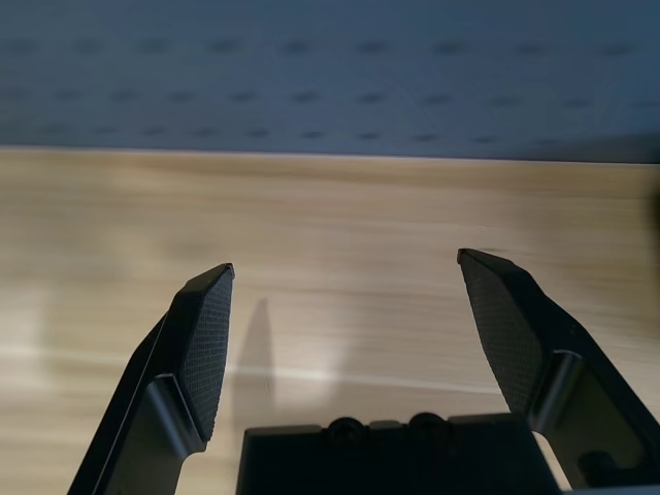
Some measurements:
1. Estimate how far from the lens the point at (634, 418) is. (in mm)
65 millimetres
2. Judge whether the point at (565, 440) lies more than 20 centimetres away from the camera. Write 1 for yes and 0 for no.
0
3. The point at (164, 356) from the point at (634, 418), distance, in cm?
8.6 centimetres
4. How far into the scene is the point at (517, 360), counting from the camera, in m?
0.091 metres
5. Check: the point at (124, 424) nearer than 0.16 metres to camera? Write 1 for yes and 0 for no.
1
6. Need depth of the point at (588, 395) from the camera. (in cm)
7.4 centimetres
